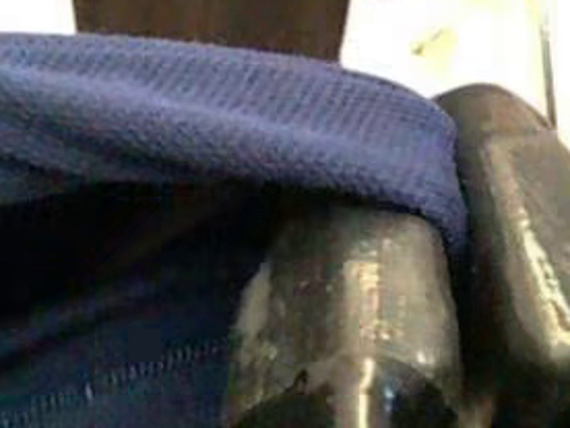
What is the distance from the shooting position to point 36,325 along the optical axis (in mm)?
95

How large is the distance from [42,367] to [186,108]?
43 millimetres

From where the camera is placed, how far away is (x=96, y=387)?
3.70 inches

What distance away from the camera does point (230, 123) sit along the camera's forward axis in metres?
0.066

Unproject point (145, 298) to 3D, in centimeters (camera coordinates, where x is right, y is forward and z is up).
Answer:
(-1.5, 9.2, -0.9)

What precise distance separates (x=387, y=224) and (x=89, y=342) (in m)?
0.045

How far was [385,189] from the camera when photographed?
0.210 feet

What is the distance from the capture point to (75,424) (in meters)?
0.094

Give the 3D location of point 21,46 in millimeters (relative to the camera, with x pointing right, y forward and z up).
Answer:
(-23, 72, 15)

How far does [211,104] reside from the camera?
0.222 feet

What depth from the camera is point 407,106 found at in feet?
0.239

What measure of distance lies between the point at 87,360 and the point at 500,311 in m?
0.051

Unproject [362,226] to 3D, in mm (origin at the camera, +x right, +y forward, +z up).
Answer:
(6, 63, -1)

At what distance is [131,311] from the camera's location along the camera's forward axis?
0.093 m

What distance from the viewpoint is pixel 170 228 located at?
89 millimetres
